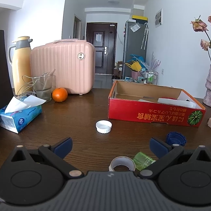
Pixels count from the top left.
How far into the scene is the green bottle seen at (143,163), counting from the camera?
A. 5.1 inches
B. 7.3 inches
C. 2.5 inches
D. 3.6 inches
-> B
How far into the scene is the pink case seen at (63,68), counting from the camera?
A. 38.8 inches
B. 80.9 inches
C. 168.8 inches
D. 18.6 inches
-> D
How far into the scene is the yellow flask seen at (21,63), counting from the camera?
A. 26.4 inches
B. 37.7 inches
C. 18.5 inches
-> C
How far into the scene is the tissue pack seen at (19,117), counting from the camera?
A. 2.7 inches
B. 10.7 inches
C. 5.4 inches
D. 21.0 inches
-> B
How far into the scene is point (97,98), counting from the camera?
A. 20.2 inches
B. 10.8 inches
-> A
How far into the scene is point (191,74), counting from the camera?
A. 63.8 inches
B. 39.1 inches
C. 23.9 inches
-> B
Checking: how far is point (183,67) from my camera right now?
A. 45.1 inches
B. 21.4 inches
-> A
